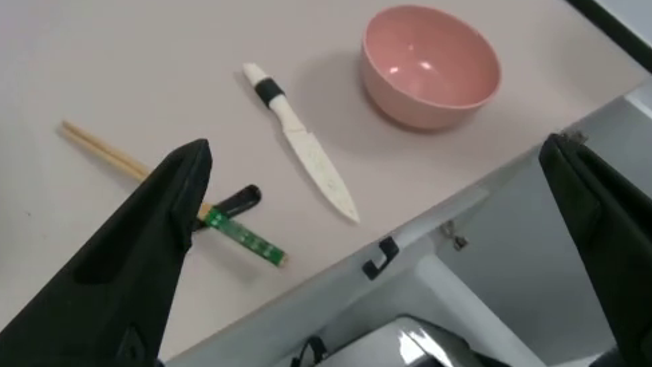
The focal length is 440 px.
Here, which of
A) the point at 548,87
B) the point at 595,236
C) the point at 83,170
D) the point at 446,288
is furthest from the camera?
the point at 446,288

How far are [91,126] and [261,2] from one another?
25.4 cm

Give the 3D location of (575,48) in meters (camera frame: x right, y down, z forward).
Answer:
(0.363, -0.197, 0.618)

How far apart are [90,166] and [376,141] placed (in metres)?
0.265

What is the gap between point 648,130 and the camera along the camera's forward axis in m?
0.618

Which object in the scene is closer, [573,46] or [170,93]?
[170,93]

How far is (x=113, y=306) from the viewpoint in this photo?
0.253 feet

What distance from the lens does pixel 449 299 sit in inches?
47.50

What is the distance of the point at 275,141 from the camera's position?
0.430 m

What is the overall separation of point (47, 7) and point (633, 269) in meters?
0.561

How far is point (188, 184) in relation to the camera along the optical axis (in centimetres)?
11.2

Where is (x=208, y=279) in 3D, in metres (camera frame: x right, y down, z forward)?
(-0.093, 0.075, 0.350)

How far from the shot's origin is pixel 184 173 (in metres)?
0.112

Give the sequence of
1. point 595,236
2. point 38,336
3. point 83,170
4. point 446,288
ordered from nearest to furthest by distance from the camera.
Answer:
1. point 38,336
2. point 595,236
3. point 83,170
4. point 446,288

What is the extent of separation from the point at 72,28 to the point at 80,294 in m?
0.475

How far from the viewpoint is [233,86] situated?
1.503 feet

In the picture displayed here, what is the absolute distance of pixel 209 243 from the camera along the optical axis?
0.365 meters

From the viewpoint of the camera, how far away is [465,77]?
1.595 ft

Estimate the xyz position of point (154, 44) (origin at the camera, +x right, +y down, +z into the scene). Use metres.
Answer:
(-0.181, -0.147, 0.469)

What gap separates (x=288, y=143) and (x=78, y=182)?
7.19 inches

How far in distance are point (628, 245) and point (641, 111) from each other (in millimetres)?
668

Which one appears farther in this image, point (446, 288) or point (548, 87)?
point (446, 288)

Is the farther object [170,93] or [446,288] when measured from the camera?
[446,288]
